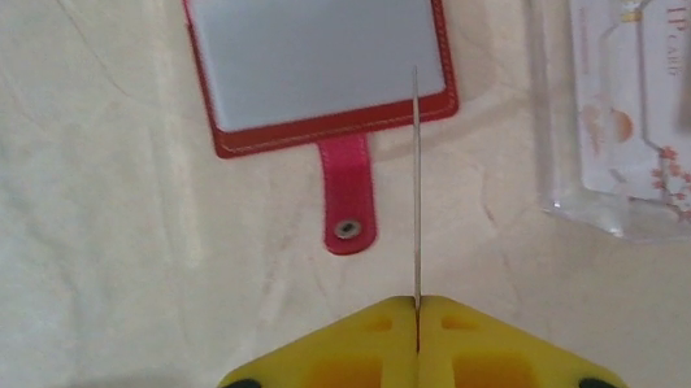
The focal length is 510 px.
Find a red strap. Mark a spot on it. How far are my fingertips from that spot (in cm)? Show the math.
Where the fingertips would meet: at (417, 326), depth ≈ 9.3 cm
Red strap: at (351, 230), depth ≈ 19.4 cm
Forward = object depth − fingertip depth = 19.4 − 9.3 = 10.1 cm
Right of the fingertips ≈ -2.4 cm
Down from the fingertips ≈ 0.2 cm
Distance = √(forward² + right² + down²) = √(10.1² + (-2.4)² + 0.2²) = 10.4 cm
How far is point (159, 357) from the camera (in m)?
0.23
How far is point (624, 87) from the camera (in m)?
0.20
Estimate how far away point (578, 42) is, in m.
0.22
